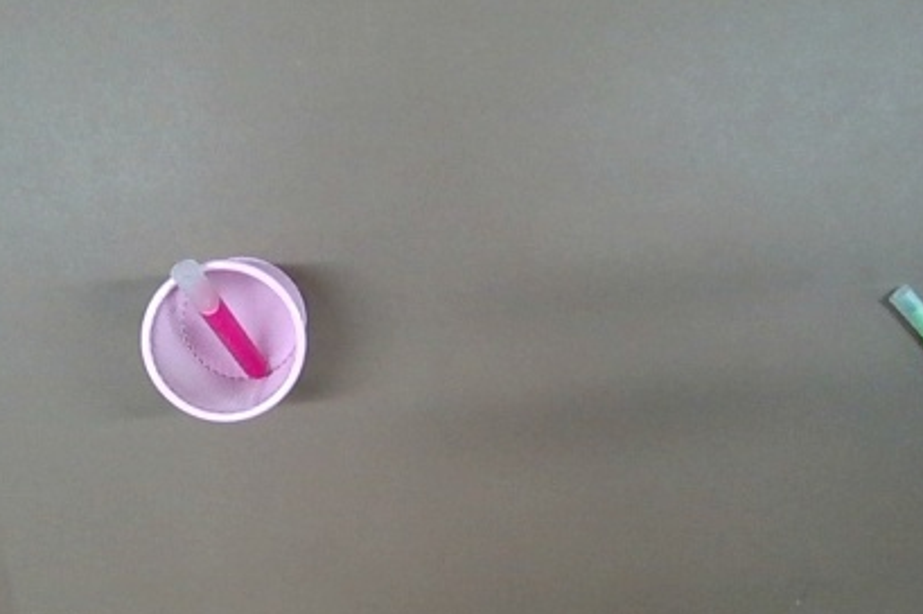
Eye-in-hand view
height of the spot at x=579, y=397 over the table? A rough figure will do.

0 cm.

